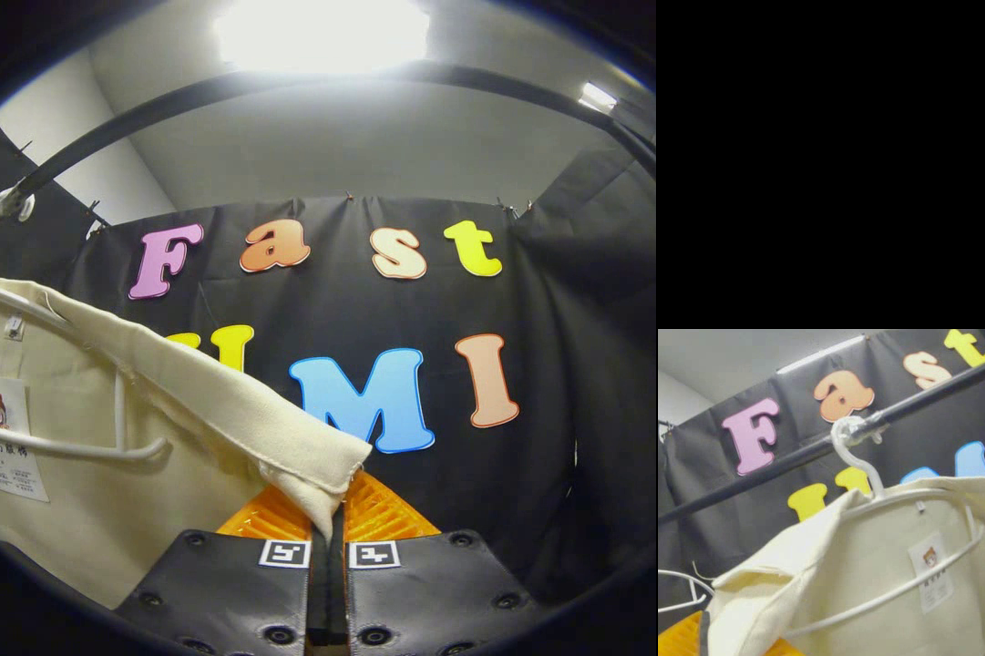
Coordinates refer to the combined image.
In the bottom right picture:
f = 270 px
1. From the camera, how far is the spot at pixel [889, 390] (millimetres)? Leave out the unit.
945
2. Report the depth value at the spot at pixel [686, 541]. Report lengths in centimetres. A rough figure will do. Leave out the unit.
99
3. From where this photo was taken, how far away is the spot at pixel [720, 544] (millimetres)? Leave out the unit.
972
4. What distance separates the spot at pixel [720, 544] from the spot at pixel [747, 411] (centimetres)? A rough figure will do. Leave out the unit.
68
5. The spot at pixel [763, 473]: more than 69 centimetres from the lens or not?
No
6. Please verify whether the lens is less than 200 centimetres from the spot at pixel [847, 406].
Yes
